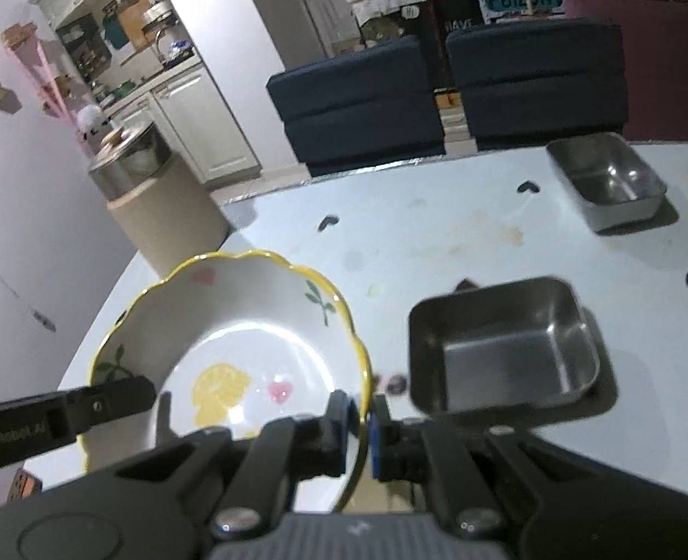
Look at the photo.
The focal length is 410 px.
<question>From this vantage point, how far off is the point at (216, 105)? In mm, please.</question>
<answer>2182</answer>
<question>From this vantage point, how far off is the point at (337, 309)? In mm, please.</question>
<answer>160</answer>
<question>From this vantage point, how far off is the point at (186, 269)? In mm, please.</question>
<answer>189</answer>
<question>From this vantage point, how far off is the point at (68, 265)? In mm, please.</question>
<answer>936</answer>
